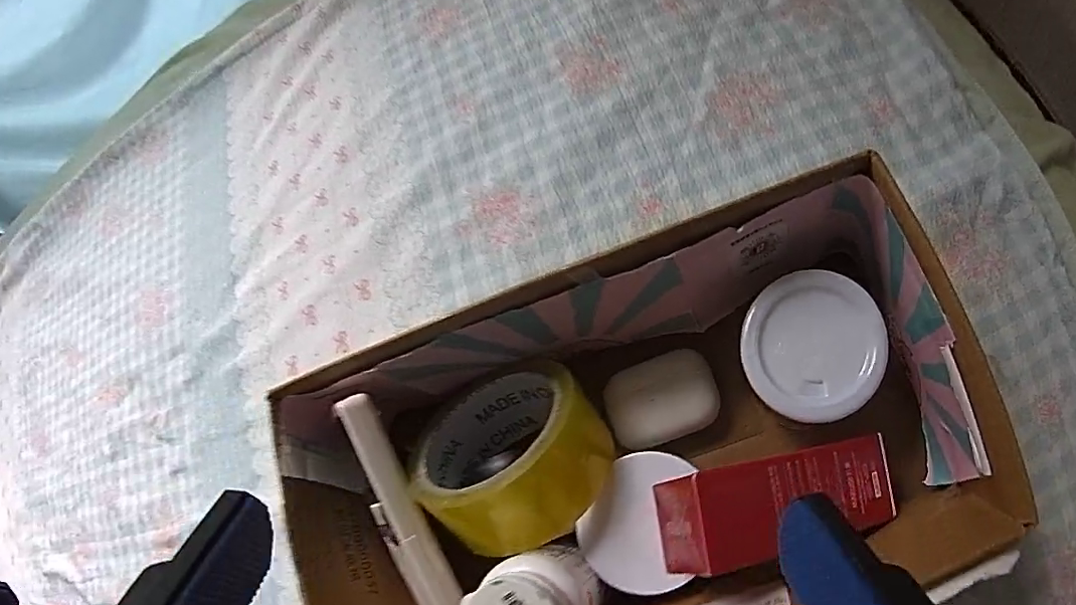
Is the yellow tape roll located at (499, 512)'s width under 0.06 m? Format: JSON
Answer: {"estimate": false}
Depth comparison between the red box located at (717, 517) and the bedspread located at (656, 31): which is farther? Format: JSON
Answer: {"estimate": "bedspread"}
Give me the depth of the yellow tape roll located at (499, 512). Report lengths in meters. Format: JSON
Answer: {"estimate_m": 0.263}
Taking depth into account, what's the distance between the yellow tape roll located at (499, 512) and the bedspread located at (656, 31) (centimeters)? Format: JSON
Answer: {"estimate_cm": 32.8}
